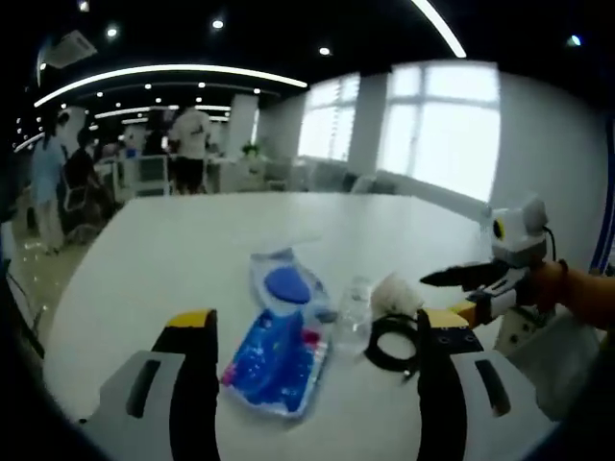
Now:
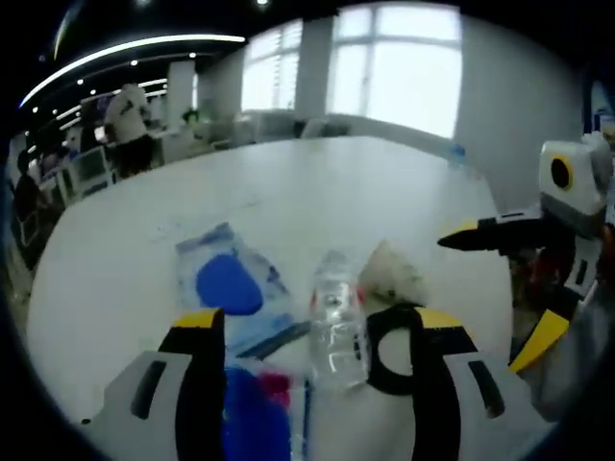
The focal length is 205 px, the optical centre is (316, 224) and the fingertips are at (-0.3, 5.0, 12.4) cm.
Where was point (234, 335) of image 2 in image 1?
[289, 314]
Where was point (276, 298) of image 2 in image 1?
[319, 299]
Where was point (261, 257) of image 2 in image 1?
[311, 274]
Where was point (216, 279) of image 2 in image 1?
[280, 281]
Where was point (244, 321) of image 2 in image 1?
[297, 307]
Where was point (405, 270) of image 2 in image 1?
[405, 292]
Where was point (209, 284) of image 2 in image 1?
[274, 283]
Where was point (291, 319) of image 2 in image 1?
[327, 311]
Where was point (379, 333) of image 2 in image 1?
[380, 330]
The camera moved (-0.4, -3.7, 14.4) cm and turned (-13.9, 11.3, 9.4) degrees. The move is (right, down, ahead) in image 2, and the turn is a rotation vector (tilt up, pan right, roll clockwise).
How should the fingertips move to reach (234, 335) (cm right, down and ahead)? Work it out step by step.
In image 1: (289, 314)
Lens distortion: too large to triangulate
Depth ≈ 17.5 cm
Right of the camera ≈ -8.3 cm
Down from the camera ≈ 11.3 cm
Offset = (right, down, depth) - fingertips = (-8.3, 11.3, 17.5) - (-0.3, 5.0, 12.4) = (-8.0, 6.3, 5.1) cm
Would the fingertips close on that exact spot? no
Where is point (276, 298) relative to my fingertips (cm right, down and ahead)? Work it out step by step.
In image 1: (319, 299)
Lens distortion: small
Corrected for the turn = (319, 299) rotated by (13.9, -11.3, -9.4) degrees = (287, 249)
Parallax in y = 249 - 298 = -49 px
Pixels from centre = 249 - 224 = 25 px
Depth = (focal length · move down - pixels from centre · move ahead) / parallax = (205 · (-3.7) - 25 · 14.4) / (-49) = (-758.5 - 360) / (-49) = -1118.5 / (-49) = 22.8 cm
Right of the camera ≈ -4.7 cm
Down from the camera ≈ 8.7 cm
Offset = (right, down, depth) - fingertips = (-4.7, 8.7, 22.8) - (-0.3, 5.0, 12.4) = (-4.4, 3.7, 10.4) cm
Would the fingertips close on that exact spot? no
